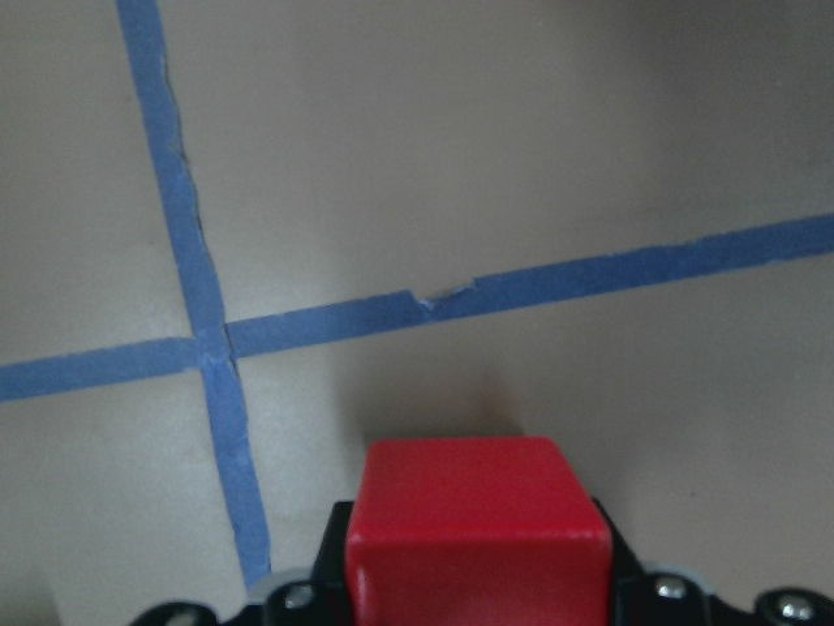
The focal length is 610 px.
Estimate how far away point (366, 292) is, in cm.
16.0
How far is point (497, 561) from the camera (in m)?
0.113
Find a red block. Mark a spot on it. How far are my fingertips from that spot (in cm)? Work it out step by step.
Where the fingertips would meet: pixel (464, 531), depth ≈ 16.0 cm
Red block: pixel (473, 531), depth ≈ 11.4 cm
Forward = object depth - fingertip depth = 11.4 - 16.0 = -4.6 cm
Right of the fingertips ≈ -0.2 cm
Down from the fingertips ≈ -1.7 cm
Total distance = sqrt(forward^2 + right^2 + down^2) = sqrt((-4.6)^2 + (-0.2)^2 + (-1.7)^2) = 4.9 cm
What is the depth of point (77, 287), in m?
0.161
